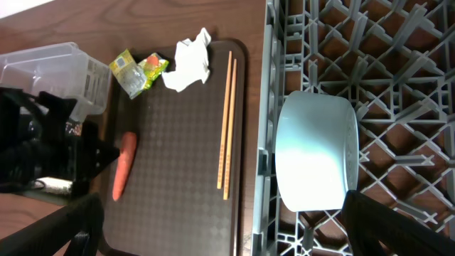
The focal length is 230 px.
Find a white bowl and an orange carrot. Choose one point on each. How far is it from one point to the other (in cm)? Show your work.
White bowl: at (316, 149), depth ≈ 17.4 cm
Orange carrot: at (130, 139), depth ≈ 45.5 cm
Gap across the image ≈ 25.6 cm
Depth gap = 45.5 - 17.4 = 28.1 cm
Distance = sqrt(gap across the image^2 + depth gap^2) = sqrt(25.6^2 + 28.1^2) = 38.0 cm
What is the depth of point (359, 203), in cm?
7.4
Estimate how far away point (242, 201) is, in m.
0.366
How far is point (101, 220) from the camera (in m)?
0.098
